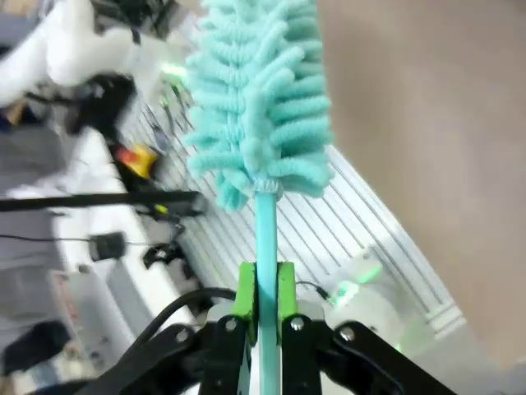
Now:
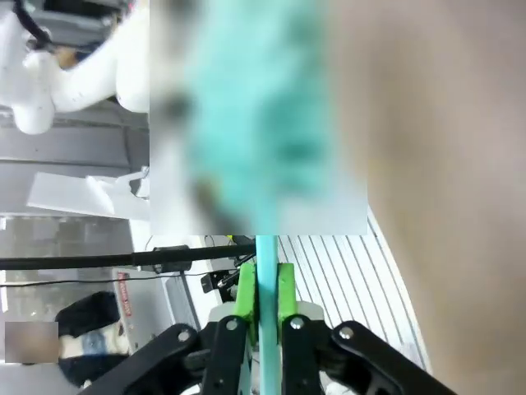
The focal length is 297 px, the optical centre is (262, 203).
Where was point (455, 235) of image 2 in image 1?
[374, 100]
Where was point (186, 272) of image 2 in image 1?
[123, 255]
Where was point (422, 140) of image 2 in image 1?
[325, 40]
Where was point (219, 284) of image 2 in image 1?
[161, 254]
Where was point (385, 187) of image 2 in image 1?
hidden
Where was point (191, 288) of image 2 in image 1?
[132, 272]
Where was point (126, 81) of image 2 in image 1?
[56, 51]
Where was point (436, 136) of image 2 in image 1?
[336, 33]
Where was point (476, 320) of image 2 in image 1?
[421, 165]
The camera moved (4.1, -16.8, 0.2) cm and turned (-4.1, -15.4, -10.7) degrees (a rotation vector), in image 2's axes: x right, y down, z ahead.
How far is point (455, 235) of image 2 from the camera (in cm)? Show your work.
Same point in image 1: (374, 100)
Lens distortion: too large to triangulate
Depth by eye: about 30.9 cm
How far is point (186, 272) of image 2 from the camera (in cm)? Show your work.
Same point in image 1: (123, 255)
Lens distortion: too large to triangulate
Depth by eye: about 86.4 cm
